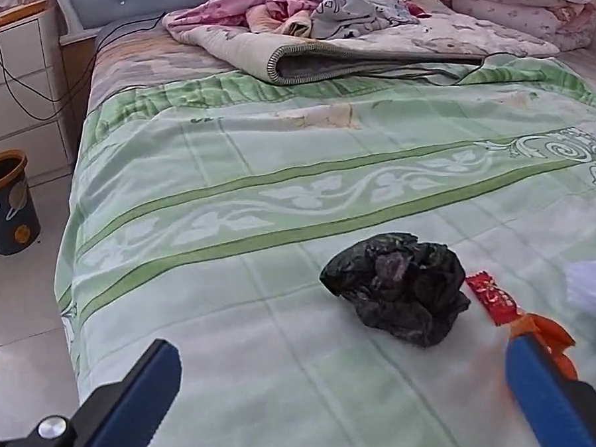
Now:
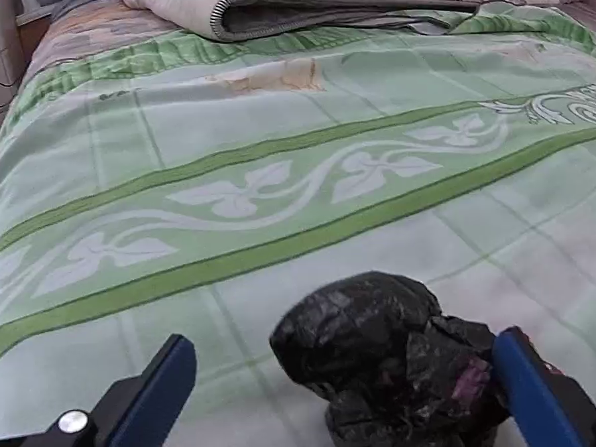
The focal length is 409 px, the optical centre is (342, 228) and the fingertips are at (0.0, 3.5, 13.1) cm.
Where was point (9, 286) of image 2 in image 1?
[145, 241]
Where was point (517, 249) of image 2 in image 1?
[489, 235]
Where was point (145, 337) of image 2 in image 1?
[260, 268]
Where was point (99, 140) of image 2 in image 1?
[197, 152]
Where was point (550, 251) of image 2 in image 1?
[512, 237]
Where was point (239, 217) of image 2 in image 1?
[311, 207]
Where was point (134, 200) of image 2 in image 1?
[236, 193]
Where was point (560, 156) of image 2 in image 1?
[529, 180]
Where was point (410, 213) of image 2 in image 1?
[420, 211]
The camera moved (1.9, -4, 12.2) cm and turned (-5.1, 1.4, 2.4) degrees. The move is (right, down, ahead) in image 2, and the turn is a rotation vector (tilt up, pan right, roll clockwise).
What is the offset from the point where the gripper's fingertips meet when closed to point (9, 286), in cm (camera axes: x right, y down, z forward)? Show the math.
In image 1: (145, 241)
Lens distortion: too large to triangulate
Depth ≈ 16.2 cm
Right of the camera ≈ -17.8 cm
Down from the camera ≈ 3.1 cm
From the fingertips = (right, down, depth) - fingertips = (-17.8, 3.1, 16.2) - (0.0, 3.5, 13.1) = (-17.8, -0.4, 3.1) cm
Between the fingers? no
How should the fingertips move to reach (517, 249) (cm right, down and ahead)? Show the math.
In image 1: (489, 235)
Lens distortion: small
Without the rotation = (489, 235) rotated by (5.1, -1.4, -2.4) degrees = (478, 193)
Disparity in y = 193 - 249 = -56 px
Pixels from centre = 193 - 228 = -35 px
Depth = (focal length * move down - pixels from centre * move ahead) / disparity = (409 * (-4) - (-35) * 12.2) / (-56) = (-1636 - (-427)) / (-56) = -1209 / (-56) = 21.6 cm
Right of the camera ≈ 9.9 cm
Down from the camera ≈ 1.2 cm
From the fingertips = (right, down, depth) - fingertips = (9.9, 1.2, 21.6) - (0.0, 3.5, 13.1) = (9.9, -2.3, 8.5) cm
Between the fingers? no
